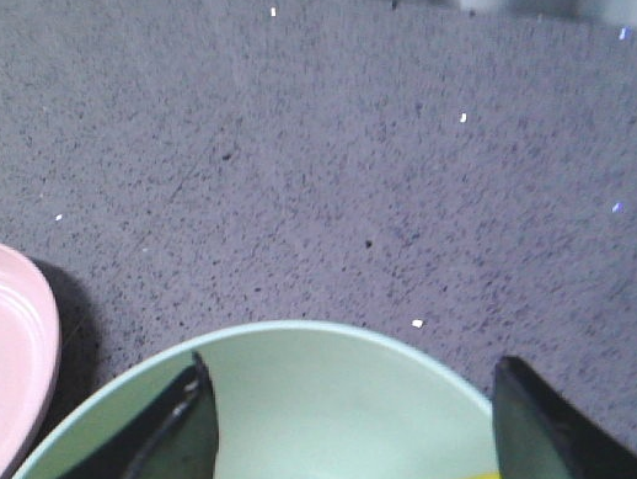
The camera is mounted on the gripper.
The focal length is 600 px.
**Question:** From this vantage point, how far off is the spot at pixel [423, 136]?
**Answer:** 39.9 cm

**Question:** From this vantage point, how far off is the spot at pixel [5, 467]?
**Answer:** 28.9 cm

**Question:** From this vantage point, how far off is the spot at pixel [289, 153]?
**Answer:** 41.3 cm

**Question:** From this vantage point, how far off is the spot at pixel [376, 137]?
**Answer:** 40.6 cm

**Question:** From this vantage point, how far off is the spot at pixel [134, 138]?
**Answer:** 45.3 cm

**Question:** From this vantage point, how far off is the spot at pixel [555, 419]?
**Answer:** 8.7 cm

